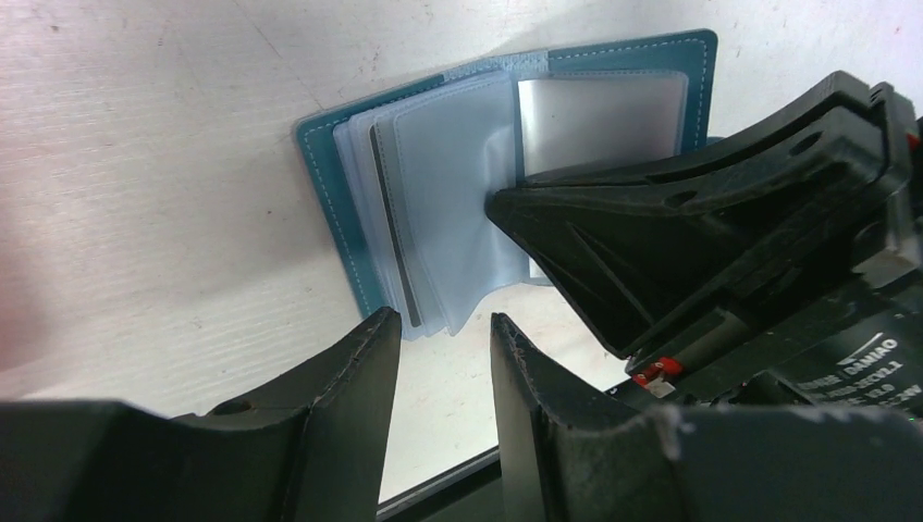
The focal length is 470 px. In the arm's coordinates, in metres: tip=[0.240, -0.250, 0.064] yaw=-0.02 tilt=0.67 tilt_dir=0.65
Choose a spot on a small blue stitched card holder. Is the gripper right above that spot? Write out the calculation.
Small blue stitched card holder: pixel (411, 151)
Going straight down, the gripper lands at: (387, 265)
Offset right in the image ~ 0.013 m
Offset up in the image ~ 0.042 m
Image right, in the arm's axes = (cos(yaw), sin(yaw)) = (cos(-0.02), sin(-0.02)) = (1.000, -0.020)
Image up, in the arm's axes = (-sin(yaw), cos(yaw)) = (0.020, 1.000)
Move = offset right * image right + offset up * image up = 0.013 * (1.000, -0.020) + 0.042 * (0.020, 1.000) = (0.014, 0.042) m
New position = tip + move = (0.240, -0.250) + (0.014, 0.042) = (0.254, -0.208) m
Distance to move = sqrt(0.014**2 + 0.042**2) = 0.044 m
Lined up (within 0.02 m)? 0.044 >= 0.02, so no
